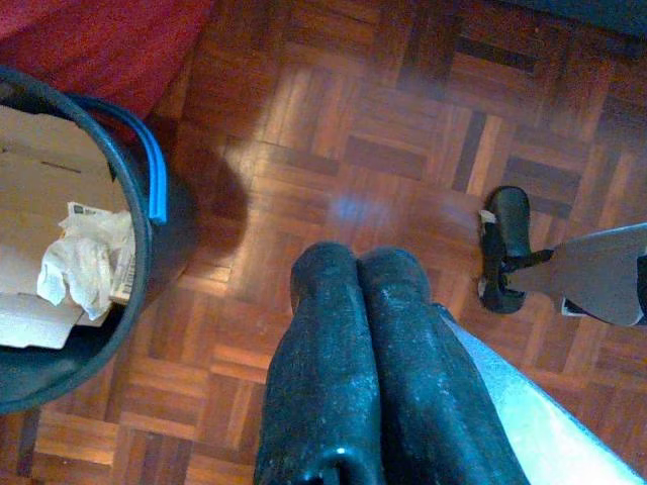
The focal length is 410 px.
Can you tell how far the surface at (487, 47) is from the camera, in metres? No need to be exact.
About 0.63m
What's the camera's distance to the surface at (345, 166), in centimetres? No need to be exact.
About 64cm
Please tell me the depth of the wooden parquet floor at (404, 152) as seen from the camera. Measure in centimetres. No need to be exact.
About 64cm
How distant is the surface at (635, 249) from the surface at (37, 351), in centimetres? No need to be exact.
About 63cm
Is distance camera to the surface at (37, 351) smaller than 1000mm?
Yes
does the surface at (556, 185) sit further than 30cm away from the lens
Yes
